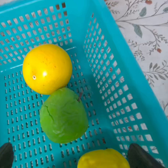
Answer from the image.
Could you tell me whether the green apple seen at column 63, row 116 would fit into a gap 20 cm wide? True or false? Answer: True
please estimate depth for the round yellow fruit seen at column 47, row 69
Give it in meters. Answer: Roughly 0.199 m
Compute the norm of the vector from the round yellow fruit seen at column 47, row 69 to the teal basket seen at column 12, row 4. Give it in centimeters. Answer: Roughly 10.9 cm
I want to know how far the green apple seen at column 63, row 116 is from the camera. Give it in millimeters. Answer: Roughly 173 mm
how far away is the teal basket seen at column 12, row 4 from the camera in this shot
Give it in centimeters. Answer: Roughly 19.1 cm
